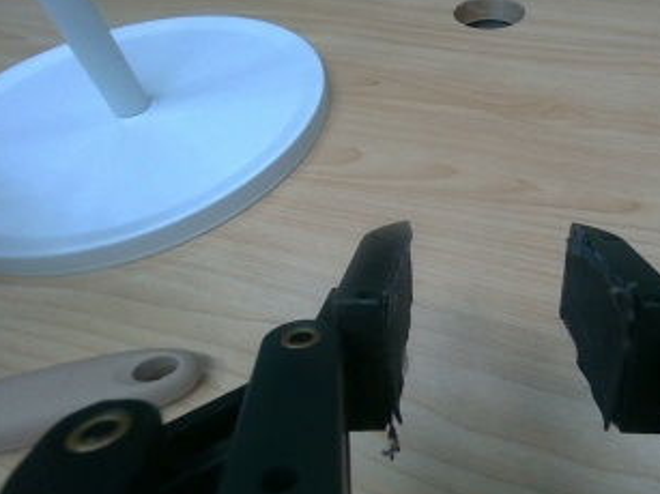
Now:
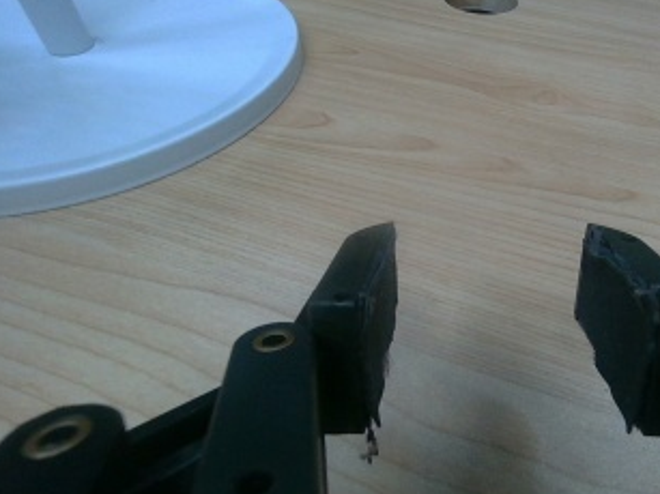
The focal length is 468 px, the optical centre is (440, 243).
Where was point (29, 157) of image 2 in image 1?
[116, 216]
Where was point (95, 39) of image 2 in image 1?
[151, 97]
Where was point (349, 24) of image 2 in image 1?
[368, 54]
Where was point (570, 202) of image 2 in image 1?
[580, 217]
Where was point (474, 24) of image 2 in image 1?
[484, 41]
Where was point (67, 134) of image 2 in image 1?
[143, 191]
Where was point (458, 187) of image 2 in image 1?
[478, 211]
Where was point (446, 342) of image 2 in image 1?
[475, 355]
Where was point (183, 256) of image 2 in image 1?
[251, 293]
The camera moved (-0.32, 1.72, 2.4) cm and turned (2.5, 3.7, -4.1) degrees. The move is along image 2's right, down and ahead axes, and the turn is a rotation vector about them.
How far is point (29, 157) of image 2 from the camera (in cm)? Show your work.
Match in image 1: (116, 216)
Lens distortion: small
Without the rotation = (116, 216) rotated by (-2.5, -3.7, 4.1) degrees = (72, 210)
Shift in y = 210 - 157 = 53 px
Pixels from centre = 210 - 243 = -33 px
Depth = (focal length × move down - pixels from centre × move ahead) / shift = (468 × 1.72 - (-33) × 2.4) / 53 = (804.96 - (-79.2)) / 53 = 884.16 / 53 = 16.7 cm
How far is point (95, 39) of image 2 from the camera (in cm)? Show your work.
Match in image 1: (151, 97)
Lens distortion: small
Without the rotation = (151, 97) rotated by (-2.5, -3.7, 4.1) degrees = (123, 92)
Shift in y = 92 - 39 = 53 px
Pixels from centre = 92 - 243 = -151 px
Depth = (focal length × move down - pixels from centre × move ahead) / shift = (468 × 1.72 - (-151) × 2.4) / 53 = (804.96 - (-362.4)) / 53 = 1167.36 / 53 = 22.0 cm
